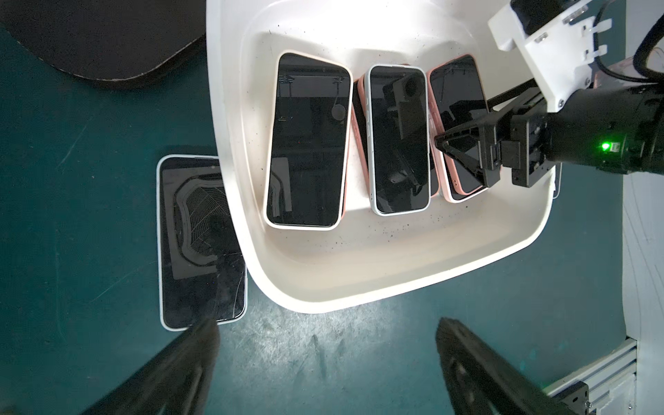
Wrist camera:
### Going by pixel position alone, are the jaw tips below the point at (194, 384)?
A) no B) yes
A) no

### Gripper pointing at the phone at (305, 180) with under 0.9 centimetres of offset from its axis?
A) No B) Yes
A) No

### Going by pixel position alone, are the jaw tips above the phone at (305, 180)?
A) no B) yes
A) no

